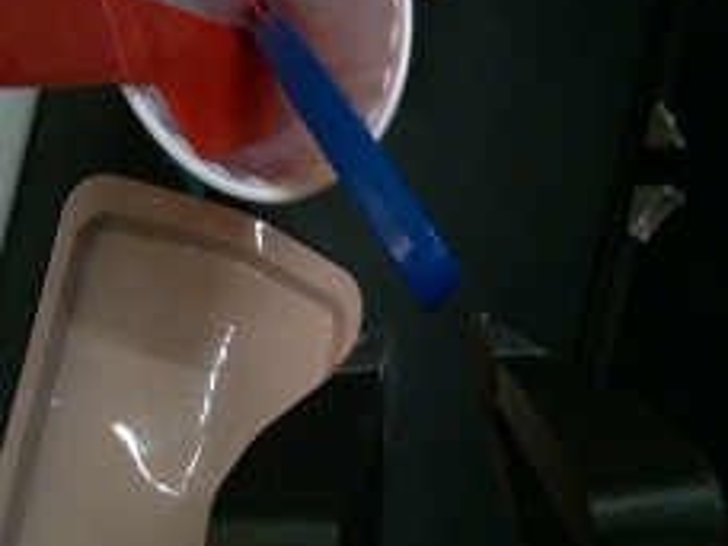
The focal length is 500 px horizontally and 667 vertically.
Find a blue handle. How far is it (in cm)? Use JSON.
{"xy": [356, 164], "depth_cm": 13.9}
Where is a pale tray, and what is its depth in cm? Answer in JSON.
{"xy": [180, 362], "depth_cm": 24.2}
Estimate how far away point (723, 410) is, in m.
0.288
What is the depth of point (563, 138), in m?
0.335
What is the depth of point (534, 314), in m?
0.332
